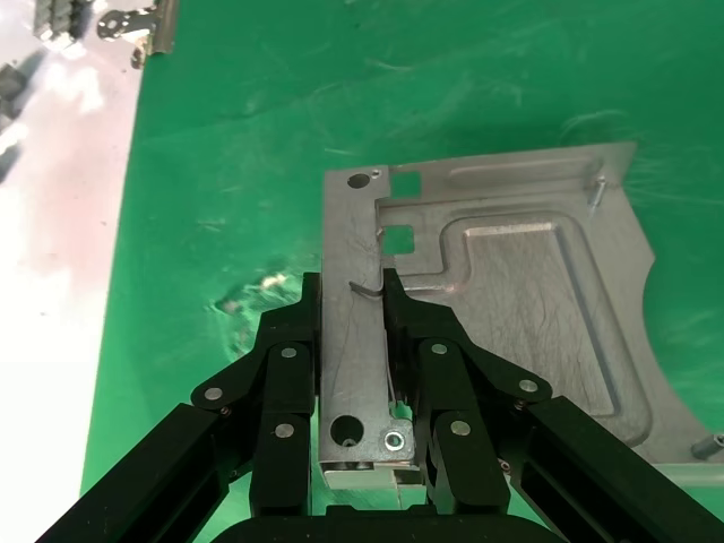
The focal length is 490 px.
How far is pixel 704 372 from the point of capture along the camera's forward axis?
17.3 cm

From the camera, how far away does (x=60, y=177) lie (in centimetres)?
51.8

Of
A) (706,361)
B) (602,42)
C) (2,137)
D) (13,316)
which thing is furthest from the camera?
(2,137)

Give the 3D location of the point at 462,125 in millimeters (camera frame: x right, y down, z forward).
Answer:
(45, -68, 233)

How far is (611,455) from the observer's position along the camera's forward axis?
0.093 metres

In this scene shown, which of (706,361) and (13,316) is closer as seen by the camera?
(706,361)

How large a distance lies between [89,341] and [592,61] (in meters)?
0.437

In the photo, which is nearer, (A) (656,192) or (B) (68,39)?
(A) (656,192)

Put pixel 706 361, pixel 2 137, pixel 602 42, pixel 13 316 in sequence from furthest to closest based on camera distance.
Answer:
1. pixel 2 137
2. pixel 13 316
3. pixel 602 42
4. pixel 706 361

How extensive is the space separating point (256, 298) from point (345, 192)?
0.082 meters

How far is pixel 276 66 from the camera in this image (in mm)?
285

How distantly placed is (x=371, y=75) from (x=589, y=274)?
151 millimetres

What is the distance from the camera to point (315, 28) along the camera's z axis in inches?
11.19

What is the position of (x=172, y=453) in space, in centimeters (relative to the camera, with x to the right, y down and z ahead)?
(-3.6, 3.5, 9.0)

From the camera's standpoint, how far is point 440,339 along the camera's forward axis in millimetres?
124

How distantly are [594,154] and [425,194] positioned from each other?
0.203ft

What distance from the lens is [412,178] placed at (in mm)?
199

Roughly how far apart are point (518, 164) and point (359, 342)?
0.316 feet

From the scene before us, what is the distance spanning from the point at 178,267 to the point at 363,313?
148 millimetres

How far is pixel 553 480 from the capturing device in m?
0.100

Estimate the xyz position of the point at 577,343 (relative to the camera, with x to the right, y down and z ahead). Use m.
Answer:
(0.071, 0.024, 0.169)

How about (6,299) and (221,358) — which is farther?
(6,299)

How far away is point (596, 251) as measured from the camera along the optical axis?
0.183 metres
